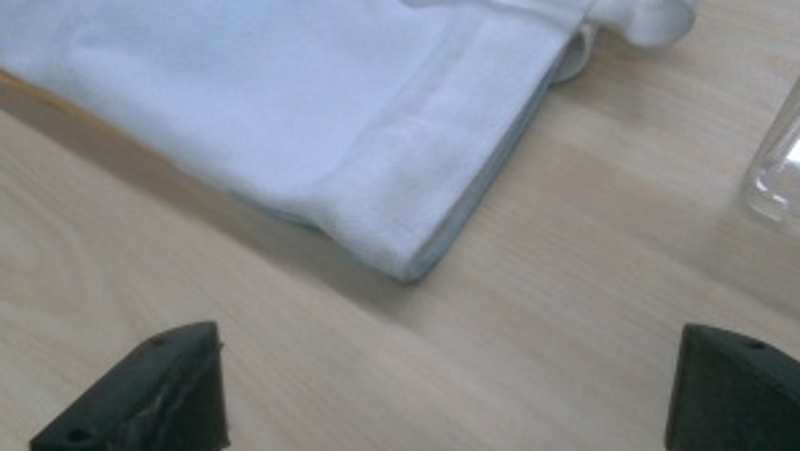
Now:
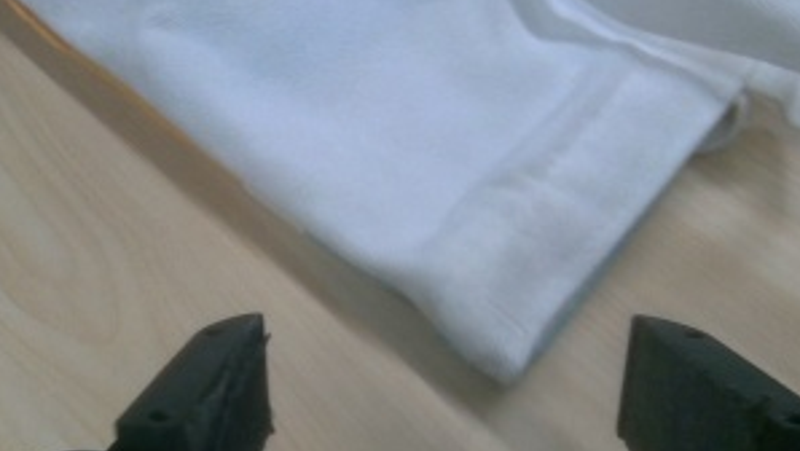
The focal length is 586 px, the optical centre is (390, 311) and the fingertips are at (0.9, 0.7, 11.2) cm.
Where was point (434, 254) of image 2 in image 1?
[329, 183]
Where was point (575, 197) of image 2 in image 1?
[448, 125]
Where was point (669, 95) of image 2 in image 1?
[520, 32]
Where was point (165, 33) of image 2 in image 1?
[92, 50]
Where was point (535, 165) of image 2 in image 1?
[412, 104]
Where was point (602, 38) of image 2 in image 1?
out of view
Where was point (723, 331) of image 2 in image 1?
[593, 217]
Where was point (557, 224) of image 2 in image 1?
[434, 148]
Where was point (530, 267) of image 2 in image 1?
[414, 184]
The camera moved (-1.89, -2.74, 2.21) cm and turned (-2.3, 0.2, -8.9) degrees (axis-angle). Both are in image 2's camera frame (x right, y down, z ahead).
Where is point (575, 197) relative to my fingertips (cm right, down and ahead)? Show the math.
Same point in image 1: (448, 125)
Lens distortion: small
With the camera's turn undone = (448, 125) rotated by (2.3, -0.2, 8.9) degrees = (477, 110)
Shift in x = 477 - 575 = -98 px
Pixels from centre = 477 - 390 = 87 px
Depth = (focal length * move right - pixels from centre * move ahead) / shift = (586 * (-1.89) - 87 * 2.21) / (-98) = (-1107.54 - 192.27) / (-98) = -1299.81 / (-98) = 13.3 cm
Right of the camera = (x - centre x) * depth / focal length = (575 - 390) * 13.3 / 586 = 4.2 cm
Down from the camera = (y - centre y) * depth / focal length = (197 - 311) * 13.3 / 586 = -2.6 cm
Offset = (right, down, depth) - fingertips = (4.2, -2.6, 13.3) - (0.9, 0.7, 11.2) = (3.3, -3.3, 2.1) cm
Between the fingers? no
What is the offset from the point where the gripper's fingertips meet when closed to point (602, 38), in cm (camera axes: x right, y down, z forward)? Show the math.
Same point in image 1: out of view, so can't triangulate
Estimated depth ≈ 16.5 cm
Right of the camera = (x - centre x) * depth / focal length = (602 - 390) * 16.5 / 586 = 6.0 cm
Down from the camera = (y - centre y) * depth / focal length = (38 - 311) * 16.5 / 586 = -7.7 cm
Offset = (right, down, depth) - fingertips = (6.0, -7.7, 16.5) - (0.9, 0.7, 11.2) = (5.1, -8.4, 5.3) cm
Between the fingers? no
